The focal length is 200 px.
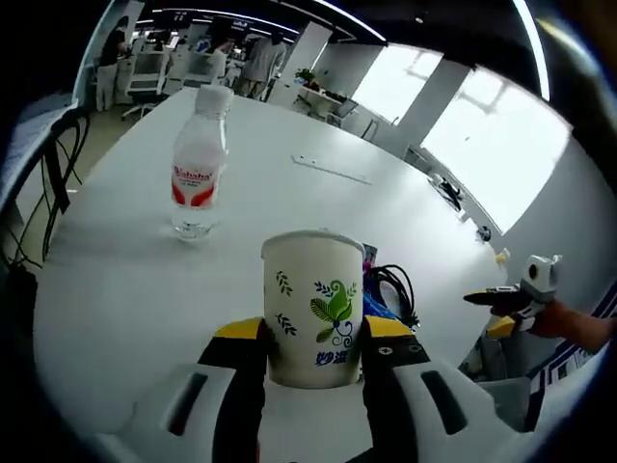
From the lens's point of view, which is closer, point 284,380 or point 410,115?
point 284,380

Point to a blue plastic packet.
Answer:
(378, 302)

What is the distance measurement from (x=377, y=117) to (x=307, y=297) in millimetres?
3977

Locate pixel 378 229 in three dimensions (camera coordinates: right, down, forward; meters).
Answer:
(0.146, -0.002, 0.448)

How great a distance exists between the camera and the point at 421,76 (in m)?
2.428

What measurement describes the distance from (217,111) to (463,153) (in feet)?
9.582

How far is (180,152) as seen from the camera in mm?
136

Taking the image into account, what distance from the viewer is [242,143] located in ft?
1.457

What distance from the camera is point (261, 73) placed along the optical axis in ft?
6.326

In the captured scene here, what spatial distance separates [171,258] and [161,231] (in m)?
0.045

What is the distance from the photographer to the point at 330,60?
14.879 feet

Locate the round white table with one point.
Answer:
(125, 280)

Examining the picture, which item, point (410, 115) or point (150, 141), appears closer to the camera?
point (150, 141)

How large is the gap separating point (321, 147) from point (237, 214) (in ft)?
1.588

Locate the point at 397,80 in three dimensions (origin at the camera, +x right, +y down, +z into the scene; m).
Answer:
(1.595, -2.866, 2.872)

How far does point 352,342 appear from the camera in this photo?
9.2cm

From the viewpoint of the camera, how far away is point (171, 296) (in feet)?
0.538

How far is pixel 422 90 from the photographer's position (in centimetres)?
237.3

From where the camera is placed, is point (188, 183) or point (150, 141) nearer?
point (188, 183)
